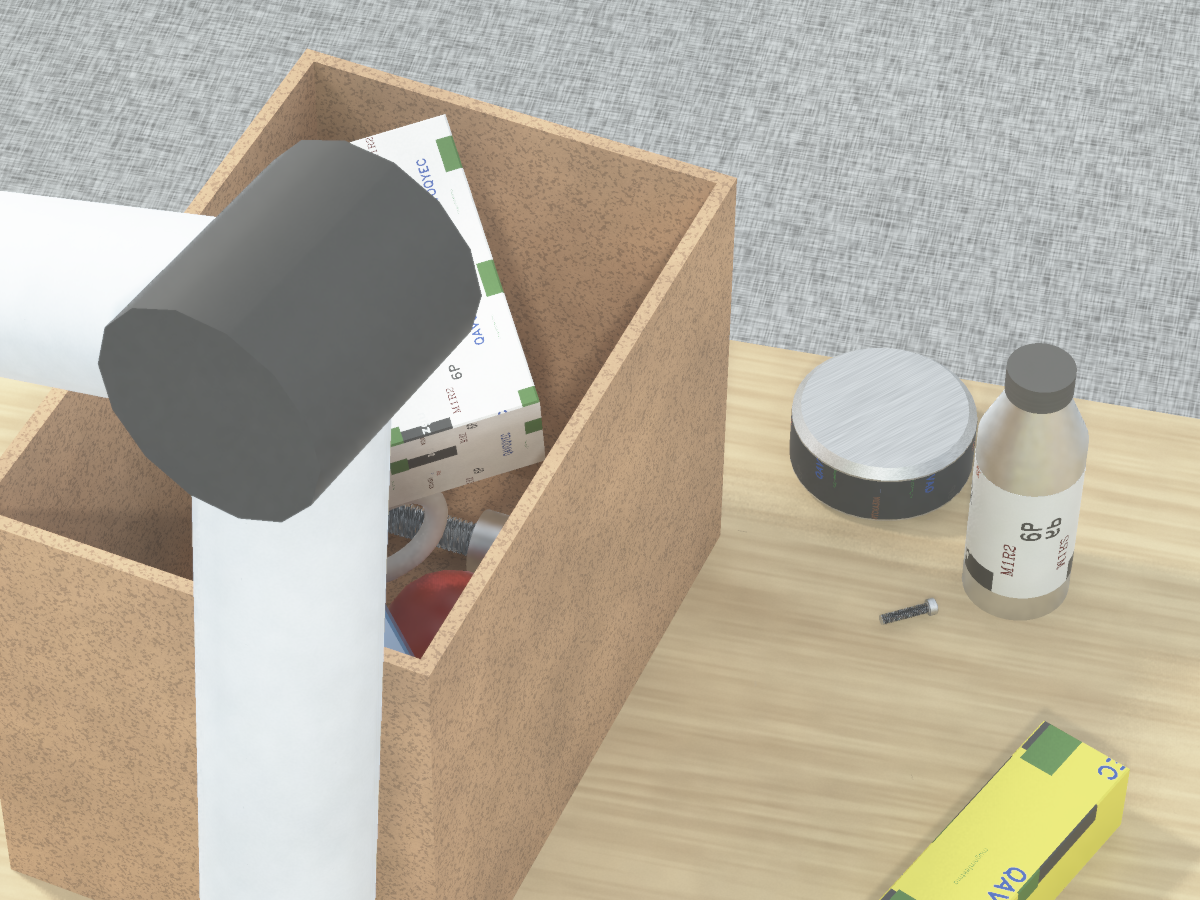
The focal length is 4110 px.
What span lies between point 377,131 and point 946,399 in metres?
0.300

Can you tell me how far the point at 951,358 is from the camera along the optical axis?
3.237 m

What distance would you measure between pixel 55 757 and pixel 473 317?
602mm

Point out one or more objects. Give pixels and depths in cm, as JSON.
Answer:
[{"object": "bolt", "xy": [910, 612], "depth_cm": 183.3}, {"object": "bottle", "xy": [1026, 488], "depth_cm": 177.6}]

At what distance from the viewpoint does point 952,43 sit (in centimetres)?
350.0

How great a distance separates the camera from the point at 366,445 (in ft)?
3.634

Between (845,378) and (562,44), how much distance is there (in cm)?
163.8

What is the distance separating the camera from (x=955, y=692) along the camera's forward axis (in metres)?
1.808

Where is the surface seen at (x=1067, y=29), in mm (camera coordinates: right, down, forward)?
(400, -360, 3515)

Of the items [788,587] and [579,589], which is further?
[788,587]

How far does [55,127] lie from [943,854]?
1869mm

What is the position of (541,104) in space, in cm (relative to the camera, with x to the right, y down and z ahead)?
(-4.9, -28.9, 344.1)

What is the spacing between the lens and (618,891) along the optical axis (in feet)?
5.677

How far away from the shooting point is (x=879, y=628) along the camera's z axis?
1834mm

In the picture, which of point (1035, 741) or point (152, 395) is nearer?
point (152, 395)

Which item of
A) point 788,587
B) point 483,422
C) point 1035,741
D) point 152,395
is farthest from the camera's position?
point 788,587

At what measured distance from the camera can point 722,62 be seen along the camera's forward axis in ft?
11.418

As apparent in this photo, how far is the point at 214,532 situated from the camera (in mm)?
1132
